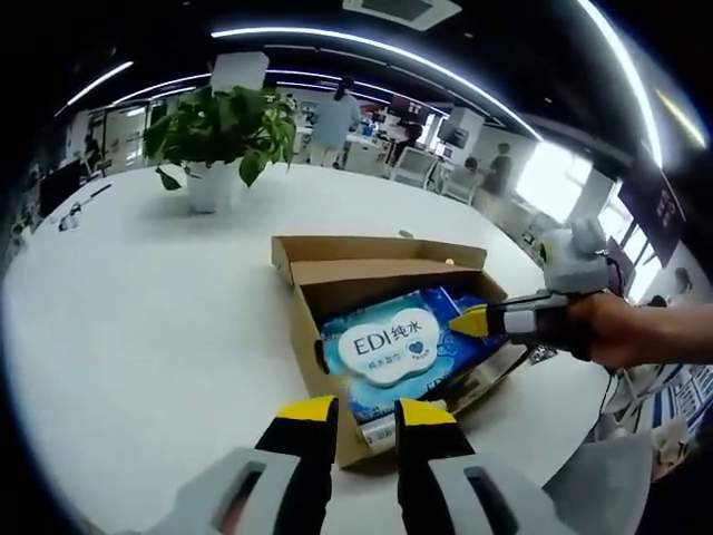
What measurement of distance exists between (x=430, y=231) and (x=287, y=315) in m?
0.508

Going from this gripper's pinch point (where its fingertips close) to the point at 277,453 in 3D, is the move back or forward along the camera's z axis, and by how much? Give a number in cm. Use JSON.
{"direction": "back", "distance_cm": 6.7}

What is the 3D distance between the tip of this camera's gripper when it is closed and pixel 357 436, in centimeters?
4.5

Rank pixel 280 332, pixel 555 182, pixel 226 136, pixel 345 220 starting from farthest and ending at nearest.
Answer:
pixel 555 182
pixel 345 220
pixel 226 136
pixel 280 332

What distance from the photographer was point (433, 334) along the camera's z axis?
24.4 centimetres

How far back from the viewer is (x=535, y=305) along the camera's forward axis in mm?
174

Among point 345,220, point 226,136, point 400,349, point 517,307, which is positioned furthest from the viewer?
point 345,220

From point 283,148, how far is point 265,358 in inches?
17.72

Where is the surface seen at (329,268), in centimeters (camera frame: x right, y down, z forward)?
(-4.8, -2.8, 29.3)

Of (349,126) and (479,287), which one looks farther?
(349,126)

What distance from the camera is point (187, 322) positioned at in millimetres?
226

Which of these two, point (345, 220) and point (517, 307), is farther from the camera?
point (345, 220)

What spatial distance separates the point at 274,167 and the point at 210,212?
46.3 centimetres

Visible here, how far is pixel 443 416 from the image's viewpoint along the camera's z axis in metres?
0.081

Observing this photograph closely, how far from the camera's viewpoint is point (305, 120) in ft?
13.031

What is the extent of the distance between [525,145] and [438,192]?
9.661 ft

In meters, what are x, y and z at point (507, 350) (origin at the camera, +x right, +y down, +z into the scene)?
(0.177, 0.075, 0.251)

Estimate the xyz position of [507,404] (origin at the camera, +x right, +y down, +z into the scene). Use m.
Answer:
(0.201, 0.162, 0.264)

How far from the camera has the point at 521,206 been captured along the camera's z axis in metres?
3.572

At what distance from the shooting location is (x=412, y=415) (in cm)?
8.4

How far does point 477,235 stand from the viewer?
781 millimetres

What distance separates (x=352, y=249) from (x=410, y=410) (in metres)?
0.328

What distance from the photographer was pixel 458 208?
3.348 ft

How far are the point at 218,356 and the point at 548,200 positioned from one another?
5.064 metres

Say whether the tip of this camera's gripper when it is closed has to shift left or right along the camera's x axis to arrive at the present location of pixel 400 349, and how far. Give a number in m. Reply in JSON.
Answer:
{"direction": "right", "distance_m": 0.036}

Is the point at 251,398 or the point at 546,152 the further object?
the point at 546,152

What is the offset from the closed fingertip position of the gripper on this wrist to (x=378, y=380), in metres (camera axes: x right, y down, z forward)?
(0.013, 0.034, 0.085)
